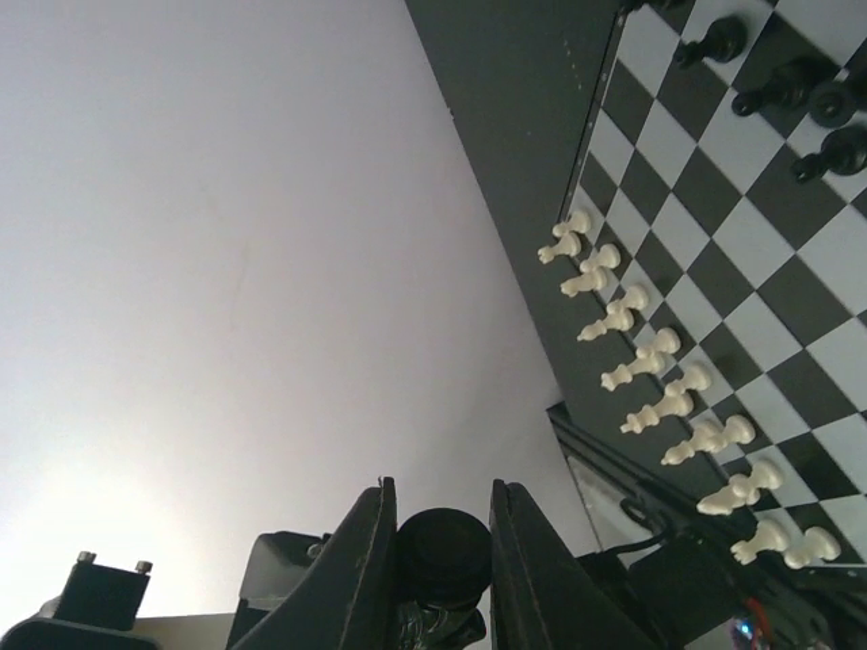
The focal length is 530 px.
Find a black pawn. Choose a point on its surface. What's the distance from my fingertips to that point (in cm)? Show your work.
Where the fingertips would meet: pixel (443, 511), depth ≈ 9.6 cm
Black pawn: pixel (841, 156), depth ≈ 16.8 cm
Forward = object depth - fingertip depth = 16.8 - 9.6 = 7.2 cm
Right of the fingertips ≈ 13.0 cm
Down from the fingertips ≈ -8.8 cm
Straight-line distance = √(forward² + right² + down²) = √(7.2² + 13.0² + (-8.8)²) = 17.3 cm
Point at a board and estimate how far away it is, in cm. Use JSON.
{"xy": [748, 257], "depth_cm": 23.3}
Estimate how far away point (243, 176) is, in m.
0.61
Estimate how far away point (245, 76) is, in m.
0.60
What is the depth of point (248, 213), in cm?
61.6
